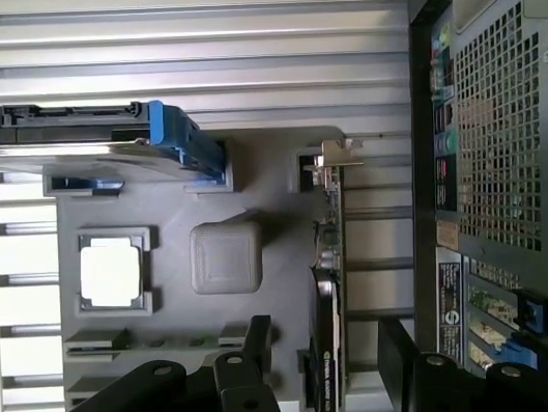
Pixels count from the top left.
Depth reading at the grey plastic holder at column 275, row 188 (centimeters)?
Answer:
30.9 cm.
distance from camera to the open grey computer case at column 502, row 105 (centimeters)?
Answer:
19.0 cm.
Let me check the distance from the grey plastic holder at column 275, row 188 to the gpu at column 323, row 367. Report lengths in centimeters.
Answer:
13.3 cm.
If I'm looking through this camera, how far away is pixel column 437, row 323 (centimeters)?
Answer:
29.2 cm.
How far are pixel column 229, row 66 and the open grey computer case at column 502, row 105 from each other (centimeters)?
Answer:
19.8 cm.
